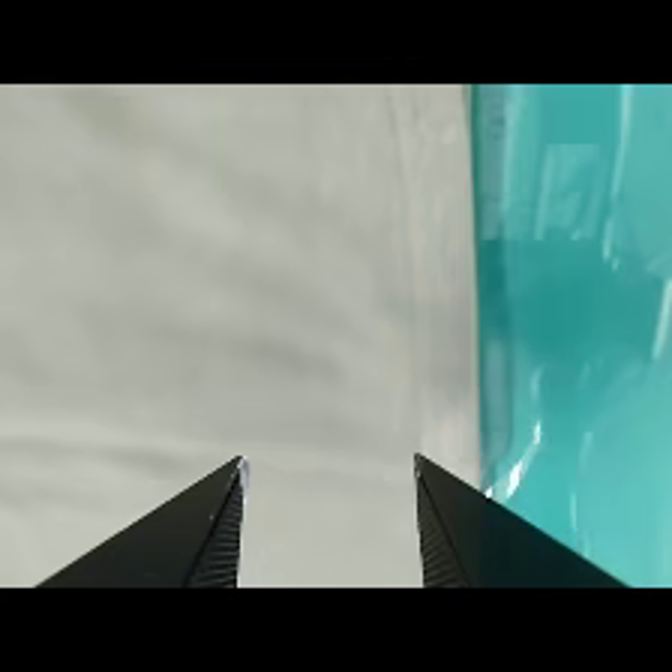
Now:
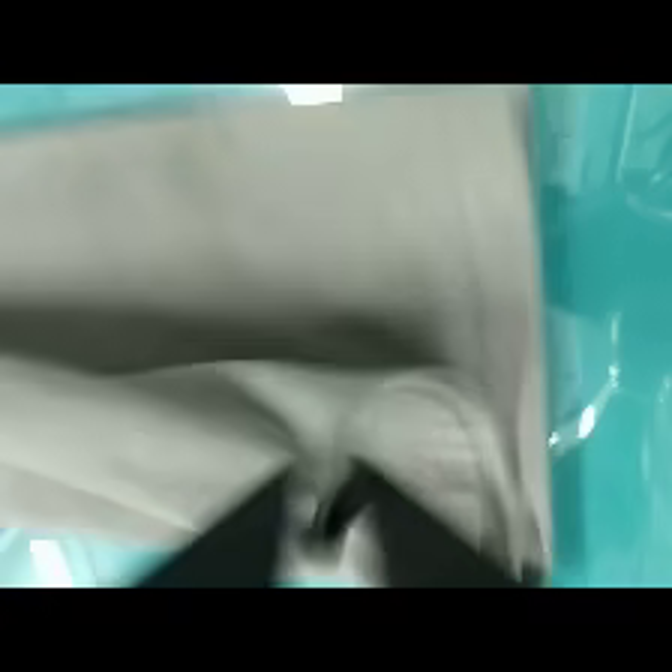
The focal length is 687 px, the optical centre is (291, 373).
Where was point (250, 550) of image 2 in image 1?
on the gripper
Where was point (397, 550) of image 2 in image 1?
on the gripper
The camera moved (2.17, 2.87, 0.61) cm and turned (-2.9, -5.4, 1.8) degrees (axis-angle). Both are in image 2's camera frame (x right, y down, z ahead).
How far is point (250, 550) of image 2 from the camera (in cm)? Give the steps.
Same point in image 1: it moves with the camera, so can't triangulate
Depth by eye ≈ 11.7 cm
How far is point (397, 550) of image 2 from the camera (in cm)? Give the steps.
Same point in image 1: it moves with the camera, so can't triangulate
Depth by eye ≈ 12.1 cm
